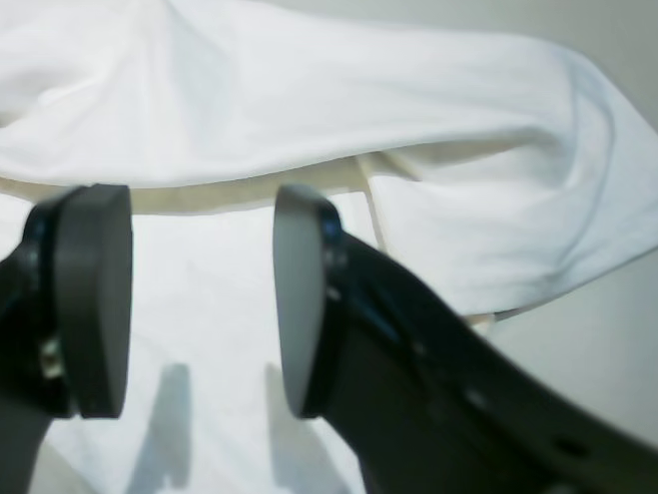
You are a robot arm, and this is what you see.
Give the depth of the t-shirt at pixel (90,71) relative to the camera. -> 24.8 centimetres.
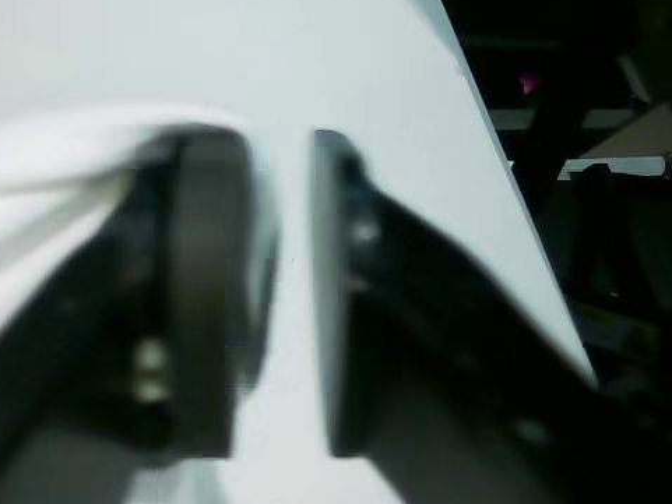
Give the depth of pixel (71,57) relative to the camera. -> 24.4 centimetres.
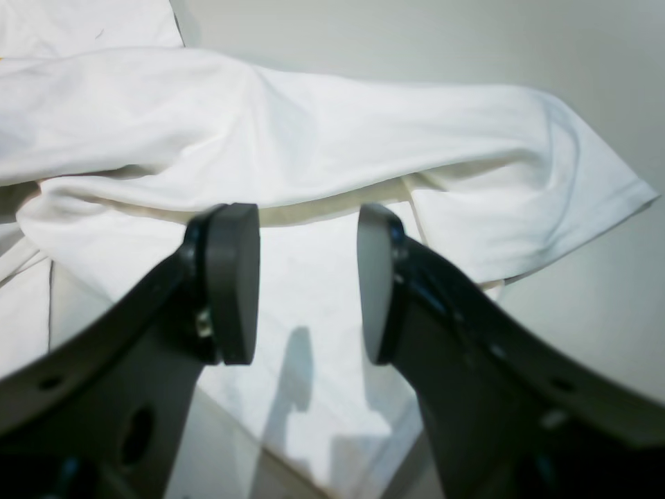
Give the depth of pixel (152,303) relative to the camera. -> 7.4 centimetres.
